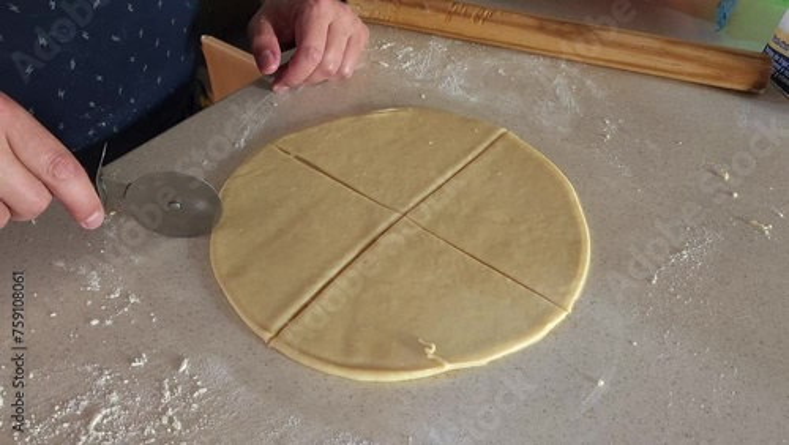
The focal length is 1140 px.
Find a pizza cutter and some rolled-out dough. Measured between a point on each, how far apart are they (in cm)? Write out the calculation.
Pizza cutter: pixel (163, 202), depth: about 85.0 cm
Rolled-out dough: pixel (401, 245), depth: about 84.2 cm
Offset across the image: about 18.0 cm
Depth offset = 85.0 - 84.2 = 0.8 cm
Total distance = sqrt(offset across the image^2 + depth offset^2) = sqrt(18.0^2 + 0.8^2) = 18.0 cm
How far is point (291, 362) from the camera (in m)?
0.78
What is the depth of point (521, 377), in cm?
78.0
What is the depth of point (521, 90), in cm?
99.3
